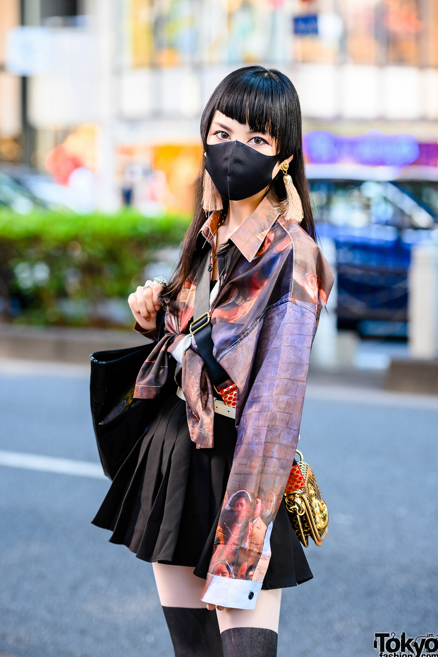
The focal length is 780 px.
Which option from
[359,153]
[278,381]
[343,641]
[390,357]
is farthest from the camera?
[359,153]

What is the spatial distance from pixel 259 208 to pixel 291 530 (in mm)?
788

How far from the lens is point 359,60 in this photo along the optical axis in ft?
80.5

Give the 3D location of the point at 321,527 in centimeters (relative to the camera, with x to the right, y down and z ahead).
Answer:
(26, 51, 200)

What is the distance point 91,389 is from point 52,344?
22.3ft

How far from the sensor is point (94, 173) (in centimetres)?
2742

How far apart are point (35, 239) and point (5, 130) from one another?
76.5 feet

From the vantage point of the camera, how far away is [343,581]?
3.65 meters

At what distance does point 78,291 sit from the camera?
9.21 m

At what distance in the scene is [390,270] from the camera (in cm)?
1026

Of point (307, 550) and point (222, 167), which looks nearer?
point (222, 167)

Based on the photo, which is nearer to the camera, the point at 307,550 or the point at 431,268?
the point at 307,550

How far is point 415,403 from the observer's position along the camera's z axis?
696 cm

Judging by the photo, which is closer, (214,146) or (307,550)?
(214,146)

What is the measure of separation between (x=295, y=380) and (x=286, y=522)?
38cm

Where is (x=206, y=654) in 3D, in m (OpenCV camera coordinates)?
(-0.03, 0.84, 2.00)

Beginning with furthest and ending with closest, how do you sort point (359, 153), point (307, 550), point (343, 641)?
point (359, 153), point (307, 550), point (343, 641)

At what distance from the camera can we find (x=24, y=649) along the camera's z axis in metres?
3.04

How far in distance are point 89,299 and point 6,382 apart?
1.93 m

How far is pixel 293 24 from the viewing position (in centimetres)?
1083

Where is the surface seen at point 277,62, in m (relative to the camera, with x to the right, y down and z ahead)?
(1.85, -8.37, 24.49)

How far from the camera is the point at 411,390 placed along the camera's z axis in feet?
24.4

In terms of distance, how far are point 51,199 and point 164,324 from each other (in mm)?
11916
